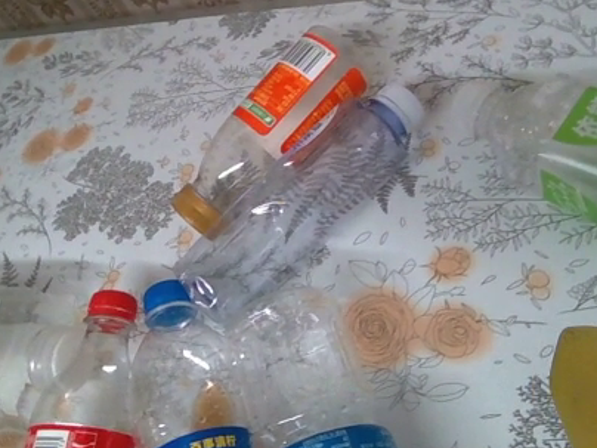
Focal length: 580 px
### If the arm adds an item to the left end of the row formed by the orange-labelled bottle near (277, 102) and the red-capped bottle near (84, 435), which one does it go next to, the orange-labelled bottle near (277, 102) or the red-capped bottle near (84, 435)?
the red-capped bottle

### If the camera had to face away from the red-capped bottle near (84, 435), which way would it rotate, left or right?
right

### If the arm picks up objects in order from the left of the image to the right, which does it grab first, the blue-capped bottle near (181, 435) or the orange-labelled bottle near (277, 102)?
the blue-capped bottle

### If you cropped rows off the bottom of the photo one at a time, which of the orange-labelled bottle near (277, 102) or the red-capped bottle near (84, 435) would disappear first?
the red-capped bottle

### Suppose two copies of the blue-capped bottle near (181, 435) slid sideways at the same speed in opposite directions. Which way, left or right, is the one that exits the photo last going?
right

